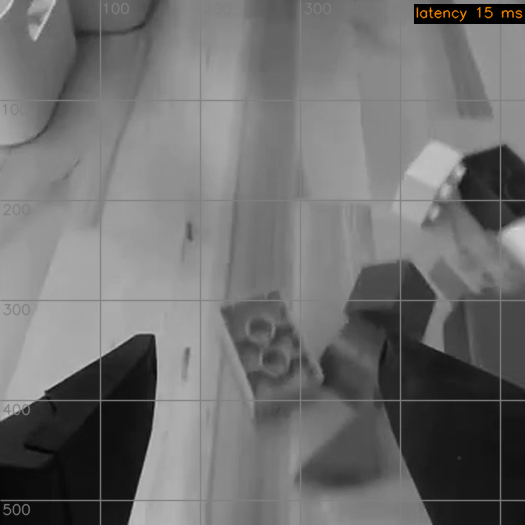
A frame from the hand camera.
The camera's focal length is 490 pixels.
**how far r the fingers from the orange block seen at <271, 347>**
10 centimeters

